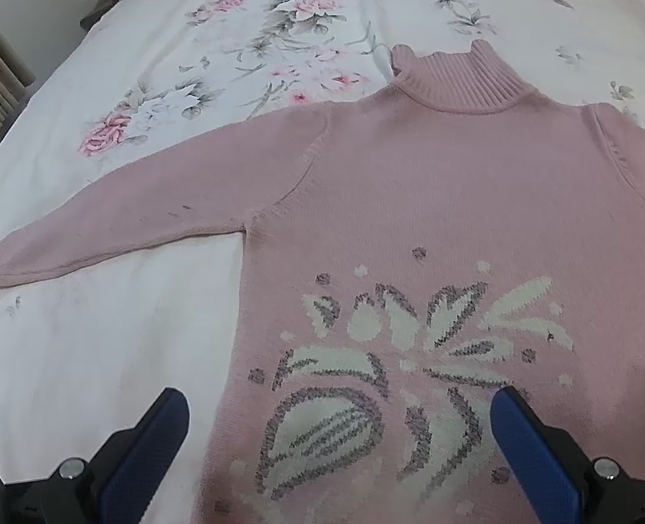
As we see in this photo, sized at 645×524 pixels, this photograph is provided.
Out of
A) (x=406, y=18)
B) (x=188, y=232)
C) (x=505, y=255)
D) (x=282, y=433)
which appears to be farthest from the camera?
(x=406, y=18)

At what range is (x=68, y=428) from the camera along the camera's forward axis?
26.5 cm

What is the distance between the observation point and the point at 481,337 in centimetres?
25.4

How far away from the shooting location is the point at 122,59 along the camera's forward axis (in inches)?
24.27

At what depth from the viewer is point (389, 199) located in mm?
340

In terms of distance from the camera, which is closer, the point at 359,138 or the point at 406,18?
the point at 359,138

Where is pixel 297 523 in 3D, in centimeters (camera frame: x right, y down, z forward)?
(-1.9, 18.0, 20.9)

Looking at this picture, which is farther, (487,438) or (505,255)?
(505,255)

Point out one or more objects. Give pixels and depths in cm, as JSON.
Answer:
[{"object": "bed", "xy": [69, 378], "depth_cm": 29.1}]

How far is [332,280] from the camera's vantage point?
305 millimetres

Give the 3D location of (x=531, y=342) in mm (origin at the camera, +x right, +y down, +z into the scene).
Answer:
(157, 58, 242)

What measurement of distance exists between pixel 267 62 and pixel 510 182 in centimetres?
39.2

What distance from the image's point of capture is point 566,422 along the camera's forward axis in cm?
20.3

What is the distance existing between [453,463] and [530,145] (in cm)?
32.4

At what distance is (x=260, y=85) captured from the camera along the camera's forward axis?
0.468 m

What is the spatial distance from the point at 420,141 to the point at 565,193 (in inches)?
6.34

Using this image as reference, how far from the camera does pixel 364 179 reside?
35.7 cm

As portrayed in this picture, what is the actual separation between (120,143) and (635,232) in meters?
0.645
